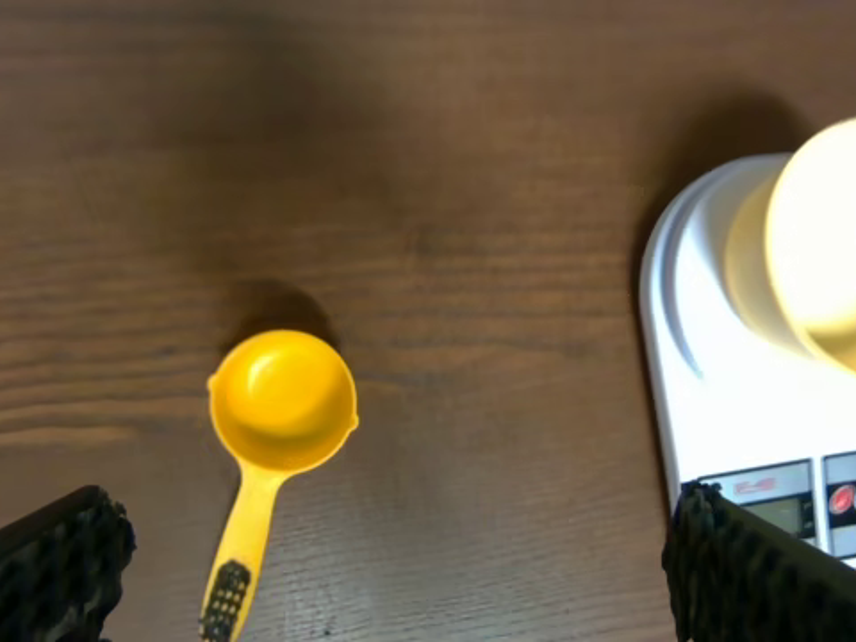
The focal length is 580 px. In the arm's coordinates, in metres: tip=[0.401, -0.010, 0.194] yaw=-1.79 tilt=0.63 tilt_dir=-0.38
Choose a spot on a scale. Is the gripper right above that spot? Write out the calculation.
Scale: pixel (815, 439)
Where the gripper would land: (350, 452)
Offset right in the picture ≈ 0.240 m
Offset up in the picture ≈ 0.009 m
Picture right, in the arm's axes = (cos(yaw), sin(yaw)) = (cos(-1.79), sin(-1.79)) = (-0.217, -0.976)
Picture up, in the arm's axes = (-sin(yaw), cos(yaw)) = (0.976, -0.217)
Move = offset right × picture right + offset up × picture up = 0.240 × (-0.217, -0.976) + 0.009 × (0.976, -0.217) = (-0.043, -0.236) m
Target = tip + move = (0.401, -0.010) + (-0.043, -0.236) = (0.358, -0.246) m
Length of the move = √((-0.043)² + (-0.236)²) = 0.240 m
Lined up (within 0.02 m)? 0.240 ≥ 0.02, so no
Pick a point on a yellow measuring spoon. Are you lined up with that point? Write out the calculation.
Yellow measuring spoon: pixel (280, 384)
Where the gripper would land: (350, 452)
Offset right in the picture ≈ -0.035 m
Offset up in the picture ≈ 0.034 m
Picture right, in the arm's axes = (cos(yaw), sin(yaw)) = (cos(-1.79), sin(-1.79)) = (-0.217, -0.976)
Picture up, in the arm's axes = (-sin(yaw), cos(yaw)) = (0.976, -0.217)
Move = offset right × picture right + offset up × picture up = -0.035 × (-0.217, -0.976) + 0.034 × (0.976, -0.217) = (0.041, 0.027) m
Target = tip + move = (0.401, -0.010) + (0.041, 0.027) = (0.442, 0.017) m
Length of the move = √(0.041² + 0.027²) = 0.049 m
Lined up (within 0.02 m)? 0.049 ≥ 0.02, so no
